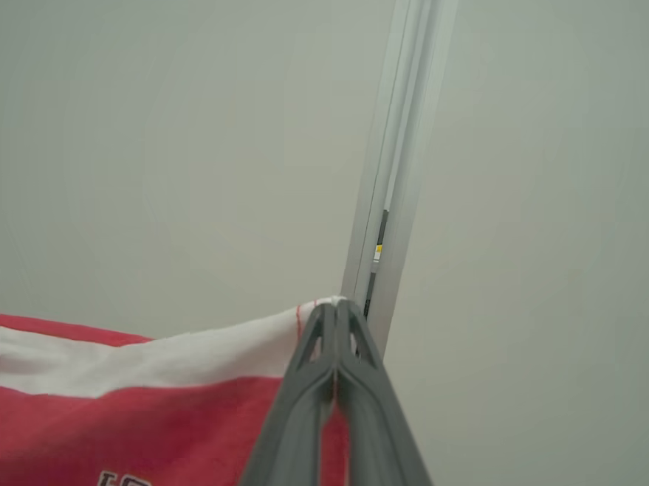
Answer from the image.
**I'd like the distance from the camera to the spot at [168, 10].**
23.3 inches

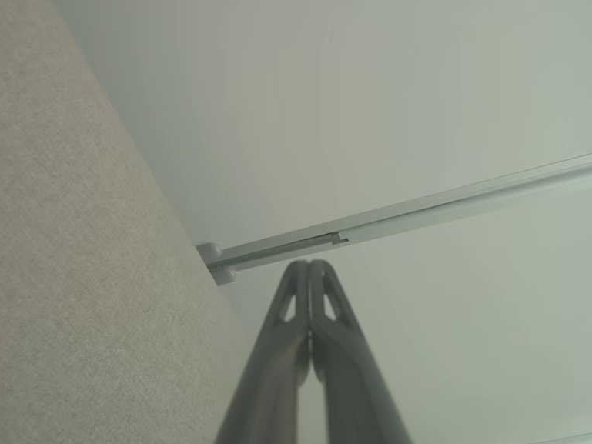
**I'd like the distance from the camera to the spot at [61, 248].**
8.1 inches

